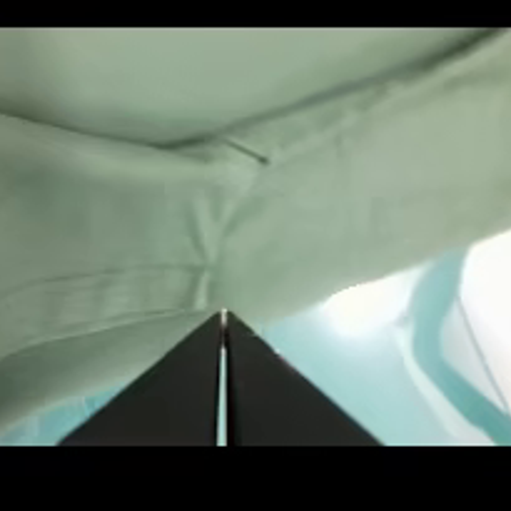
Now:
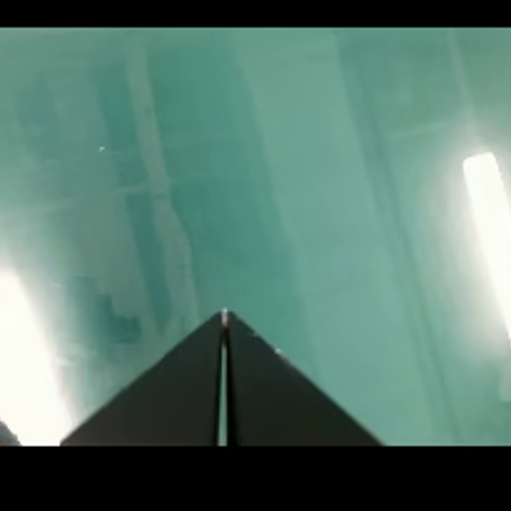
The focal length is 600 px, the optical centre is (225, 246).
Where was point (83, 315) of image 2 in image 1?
out of view
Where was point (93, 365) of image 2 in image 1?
out of view
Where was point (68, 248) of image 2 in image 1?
out of view
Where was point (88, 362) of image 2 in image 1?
out of view
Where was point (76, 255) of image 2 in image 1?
out of view
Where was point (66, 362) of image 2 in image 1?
out of view
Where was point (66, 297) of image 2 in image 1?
out of view
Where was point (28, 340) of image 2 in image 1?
out of view
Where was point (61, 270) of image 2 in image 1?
out of view
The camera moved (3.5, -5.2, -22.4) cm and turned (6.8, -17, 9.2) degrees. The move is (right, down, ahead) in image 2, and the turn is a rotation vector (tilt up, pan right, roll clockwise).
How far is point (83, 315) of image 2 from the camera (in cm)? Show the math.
Match in image 1: out of view, so can't triangulate
Depth ≈ 50.1 cm
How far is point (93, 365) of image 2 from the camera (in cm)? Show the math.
Match in image 1: out of view, so can't triangulate
Depth ≈ 49.8 cm
